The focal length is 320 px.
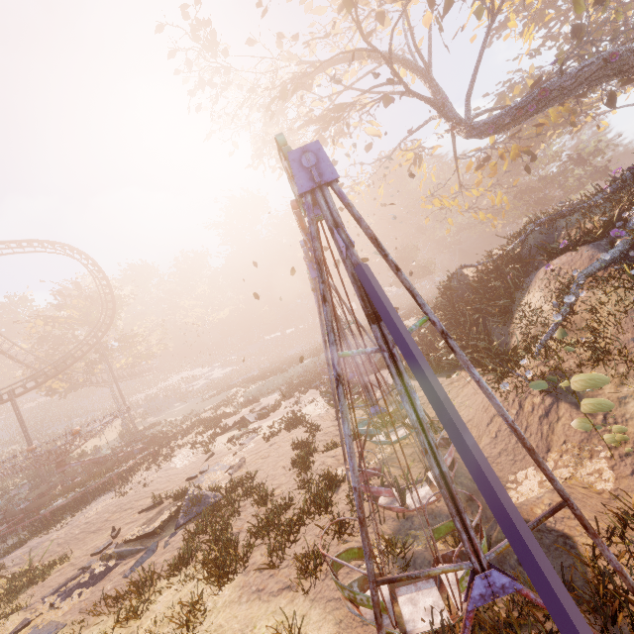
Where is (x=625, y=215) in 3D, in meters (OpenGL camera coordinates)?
(10.45, 3.44, -10.73)

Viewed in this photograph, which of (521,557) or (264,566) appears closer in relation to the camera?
(521,557)

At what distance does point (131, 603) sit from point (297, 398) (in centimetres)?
1634

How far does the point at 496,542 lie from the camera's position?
5.47 meters

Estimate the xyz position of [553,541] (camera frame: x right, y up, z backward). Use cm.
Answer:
(390, -370, -523)

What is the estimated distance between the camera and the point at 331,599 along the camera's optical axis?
557 centimetres

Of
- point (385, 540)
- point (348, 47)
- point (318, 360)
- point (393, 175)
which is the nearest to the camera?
point (385, 540)

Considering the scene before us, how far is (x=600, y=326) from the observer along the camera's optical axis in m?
8.89

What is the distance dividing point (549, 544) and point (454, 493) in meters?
3.90

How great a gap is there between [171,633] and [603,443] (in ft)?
31.9

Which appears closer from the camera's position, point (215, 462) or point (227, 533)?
point (227, 533)

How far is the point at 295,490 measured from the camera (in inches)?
393

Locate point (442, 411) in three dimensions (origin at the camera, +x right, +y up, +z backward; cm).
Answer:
(79, -60, -200)

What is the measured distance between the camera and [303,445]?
43.4 feet

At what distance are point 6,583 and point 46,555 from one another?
4.70 ft

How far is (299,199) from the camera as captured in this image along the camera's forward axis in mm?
4891

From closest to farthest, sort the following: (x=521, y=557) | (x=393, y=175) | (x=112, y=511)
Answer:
(x=521, y=557) < (x=112, y=511) < (x=393, y=175)

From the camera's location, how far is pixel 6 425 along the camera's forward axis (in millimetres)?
57688

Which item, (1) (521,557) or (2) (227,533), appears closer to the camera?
(1) (521,557)

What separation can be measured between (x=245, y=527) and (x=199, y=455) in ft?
37.0

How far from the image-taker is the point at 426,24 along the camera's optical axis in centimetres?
1833

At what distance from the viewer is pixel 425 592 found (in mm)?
5016

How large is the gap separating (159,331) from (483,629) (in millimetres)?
48934
